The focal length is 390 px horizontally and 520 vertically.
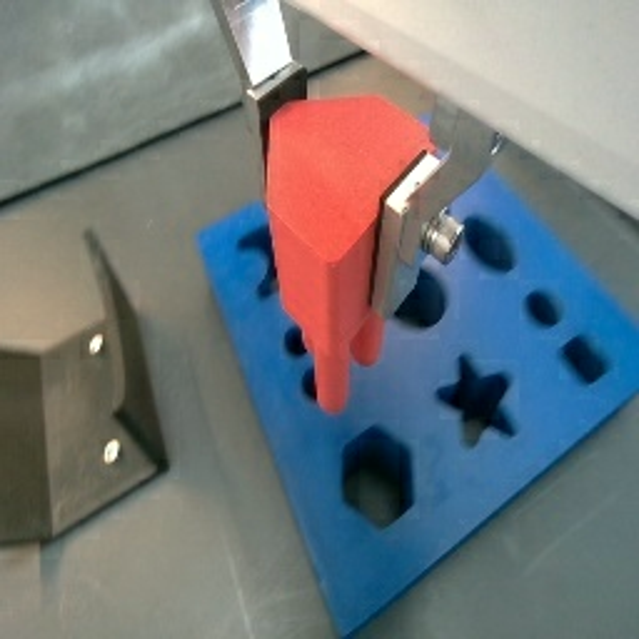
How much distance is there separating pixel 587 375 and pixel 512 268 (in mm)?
69

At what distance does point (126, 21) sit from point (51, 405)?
1.006 feet

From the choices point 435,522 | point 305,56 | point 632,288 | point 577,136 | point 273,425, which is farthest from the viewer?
point 305,56

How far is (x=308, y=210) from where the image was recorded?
10.8cm

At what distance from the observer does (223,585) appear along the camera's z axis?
0.237 m

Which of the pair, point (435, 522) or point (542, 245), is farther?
point (542, 245)

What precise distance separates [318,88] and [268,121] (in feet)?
1.201

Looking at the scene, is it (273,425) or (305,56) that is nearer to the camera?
(273,425)

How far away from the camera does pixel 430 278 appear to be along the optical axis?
27.2 centimetres

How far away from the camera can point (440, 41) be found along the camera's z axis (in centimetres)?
7.1

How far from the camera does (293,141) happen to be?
0.118 meters

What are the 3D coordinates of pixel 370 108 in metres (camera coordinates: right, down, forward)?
(0.019, -0.051, 0.126)

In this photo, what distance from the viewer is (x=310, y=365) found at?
0.242 meters

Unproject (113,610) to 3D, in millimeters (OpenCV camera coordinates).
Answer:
(-121, 133, 234)

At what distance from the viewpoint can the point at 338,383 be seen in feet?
0.531

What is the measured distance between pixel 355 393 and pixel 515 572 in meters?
0.125

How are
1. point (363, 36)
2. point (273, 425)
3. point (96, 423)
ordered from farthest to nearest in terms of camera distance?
point (96, 423) → point (273, 425) → point (363, 36)

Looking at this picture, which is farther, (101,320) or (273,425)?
(101,320)

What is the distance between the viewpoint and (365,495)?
10.00 inches

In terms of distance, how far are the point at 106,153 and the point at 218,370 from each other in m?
0.253

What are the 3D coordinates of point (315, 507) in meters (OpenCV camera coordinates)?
(0.002, 0.074, 0.204)

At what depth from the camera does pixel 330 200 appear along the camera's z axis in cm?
10.8
